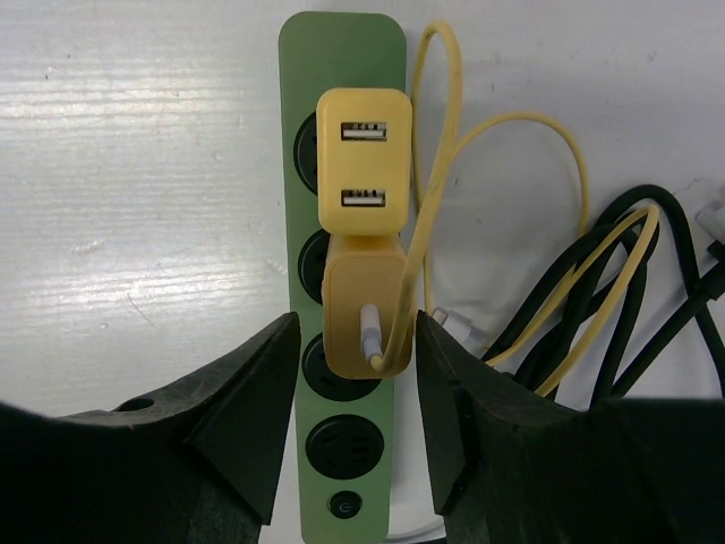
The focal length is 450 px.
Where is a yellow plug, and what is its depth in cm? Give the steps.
Location: (364, 124)
Opposite edges: (363, 88), (367, 377)
Apparent size = √((367 − 363)² + (377 − 88)²) = 289 px
Physical size ≈ 8.6 cm
Depth = focal length × physical size ÷ apparent size = 450 × 8.6 ÷ 289 = 13.4 cm
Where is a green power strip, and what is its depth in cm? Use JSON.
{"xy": [329, 50], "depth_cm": 15.3}
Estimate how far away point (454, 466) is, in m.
0.076
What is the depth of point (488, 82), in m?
0.189
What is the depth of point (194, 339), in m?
0.217
